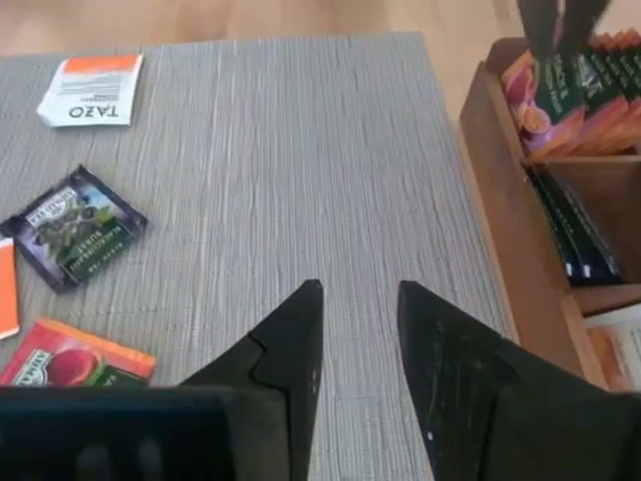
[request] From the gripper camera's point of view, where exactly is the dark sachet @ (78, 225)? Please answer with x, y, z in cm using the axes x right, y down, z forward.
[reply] (-14.8, -1.0, 26.4)
